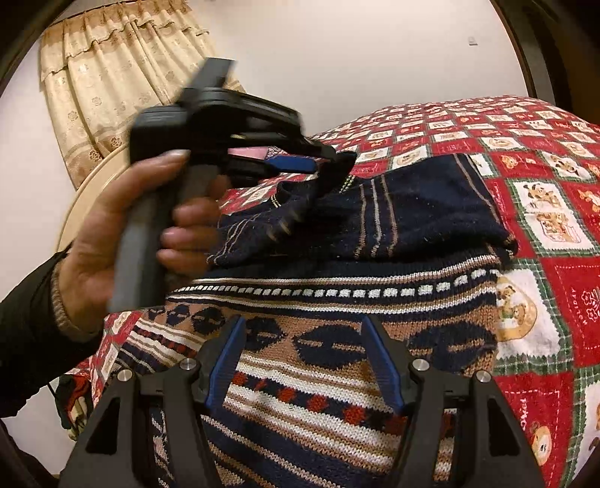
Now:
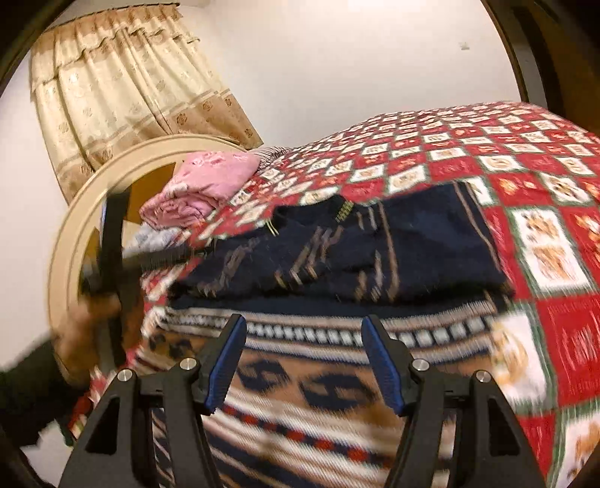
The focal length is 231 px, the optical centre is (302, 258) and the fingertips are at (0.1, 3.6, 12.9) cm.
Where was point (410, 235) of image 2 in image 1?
[410, 198]
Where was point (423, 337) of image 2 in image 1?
[425, 289]
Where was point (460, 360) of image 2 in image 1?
[465, 310]
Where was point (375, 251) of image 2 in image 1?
[376, 216]
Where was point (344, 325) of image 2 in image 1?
[343, 281]
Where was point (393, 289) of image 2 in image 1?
[394, 247]
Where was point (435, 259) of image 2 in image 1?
[435, 218]
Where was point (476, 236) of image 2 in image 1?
[476, 197]
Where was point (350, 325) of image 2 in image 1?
[348, 281]
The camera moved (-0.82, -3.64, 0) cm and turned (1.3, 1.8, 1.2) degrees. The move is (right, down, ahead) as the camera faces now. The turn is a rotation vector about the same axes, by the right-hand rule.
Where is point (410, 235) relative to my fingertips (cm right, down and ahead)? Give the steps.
Same point in image 1: (410, 198)
Lens distortion: too large to triangulate
Depth by eye ≈ 23.4 cm
Right of the camera ≈ 11.9 cm
Down from the camera ≈ -2.5 cm
Offset = (right, down, depth) − fingertips = (11.9, -2.5, 23.4) − (0.1, 3.6, 12.9) = (11.8, -6.1, 10.5) cm
Between the fingers? no
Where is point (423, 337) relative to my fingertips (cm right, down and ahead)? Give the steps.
Same point in image 1: (425, 289)
Lens distortion: too large to triangulate
Depth by eye ≈ 15.3 cm
Right of the camera ≈ 9.4 cm
Down from the camera ≈ 6.1 cm
Offset = (right, down, depth) − fingertips = (9.4, 6.1, 15.3) − (0.1, 3.6, 12.9) = (9.3, 2.5, 2.4) cm
Between the fingers? no
